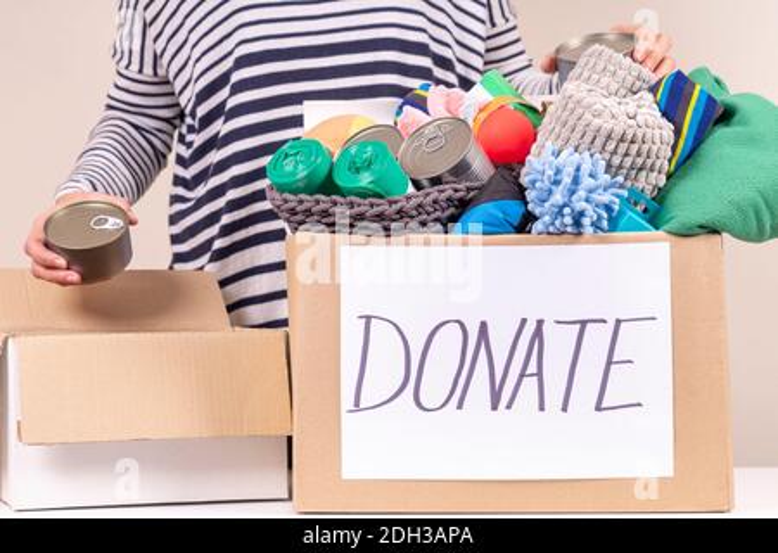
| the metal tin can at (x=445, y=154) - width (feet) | 0.3 |
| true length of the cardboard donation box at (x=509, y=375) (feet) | 1.3 |
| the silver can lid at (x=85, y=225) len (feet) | 0.3 |
